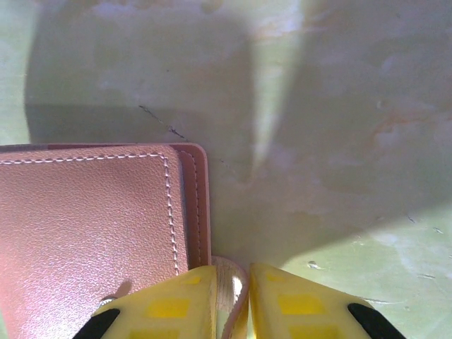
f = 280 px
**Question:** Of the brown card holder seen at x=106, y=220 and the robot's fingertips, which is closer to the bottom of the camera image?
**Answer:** the robot's fingertips

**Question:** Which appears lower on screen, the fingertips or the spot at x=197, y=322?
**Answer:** the spot at x=197, y=322

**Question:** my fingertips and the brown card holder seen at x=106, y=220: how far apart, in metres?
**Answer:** 0.045

